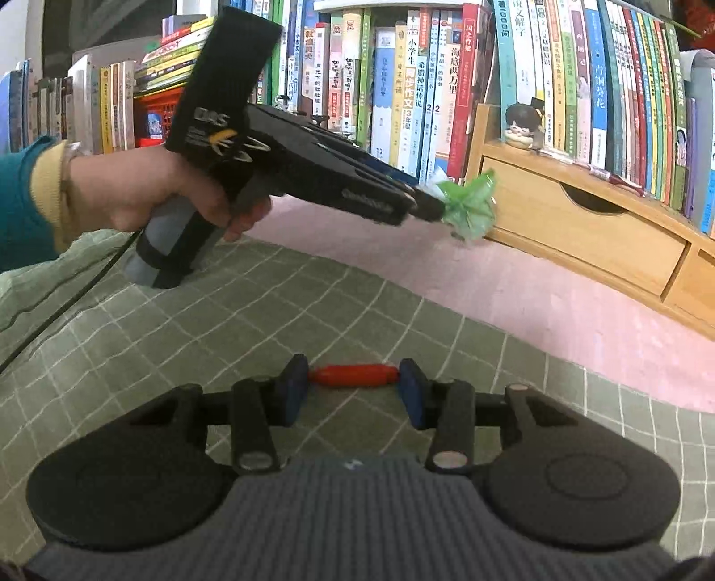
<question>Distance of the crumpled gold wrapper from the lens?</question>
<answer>This photo doesn't show any crumpled gold wrapper.</answer>
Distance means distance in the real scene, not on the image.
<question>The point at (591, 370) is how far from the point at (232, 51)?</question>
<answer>The segment joining the point at (232, 51) and the point at (591, 370) has a length of 26.1 cm.</answer>
